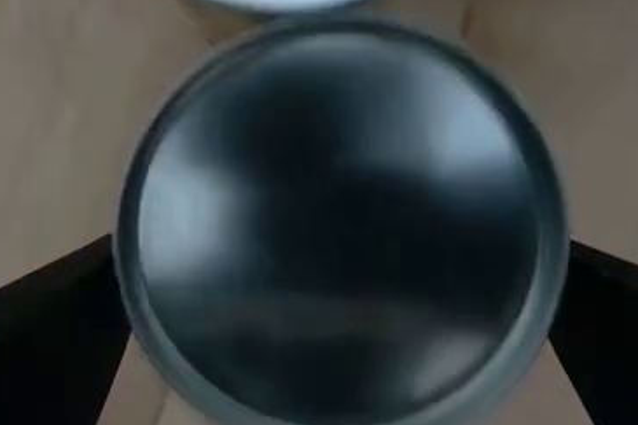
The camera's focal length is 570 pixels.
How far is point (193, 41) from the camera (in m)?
0.19
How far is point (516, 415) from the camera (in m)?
0.20
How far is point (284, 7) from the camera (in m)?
0.08
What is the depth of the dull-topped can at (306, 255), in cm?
7.8
